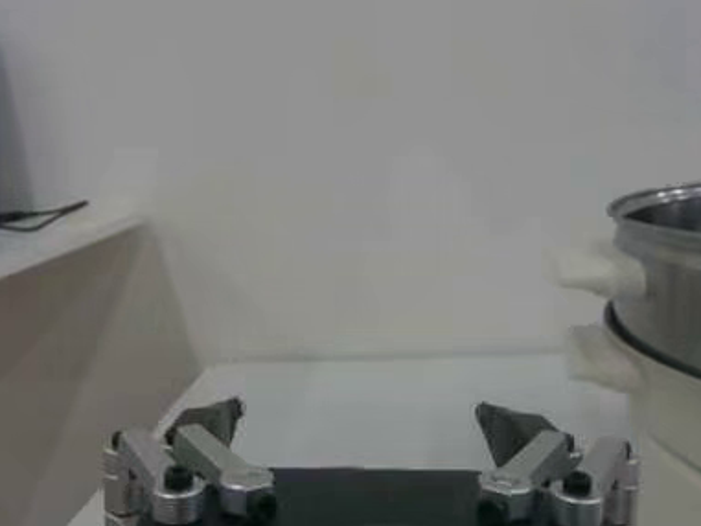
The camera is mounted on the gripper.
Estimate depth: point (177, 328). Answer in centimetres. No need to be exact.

78 centimetres.

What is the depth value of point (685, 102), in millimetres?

658 millimetres.

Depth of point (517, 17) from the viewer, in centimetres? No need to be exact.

66 centimetres.

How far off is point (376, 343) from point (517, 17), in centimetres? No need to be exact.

41 centimetres.

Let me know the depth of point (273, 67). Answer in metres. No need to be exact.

0.70 metres.

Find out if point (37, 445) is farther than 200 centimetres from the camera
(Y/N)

N.

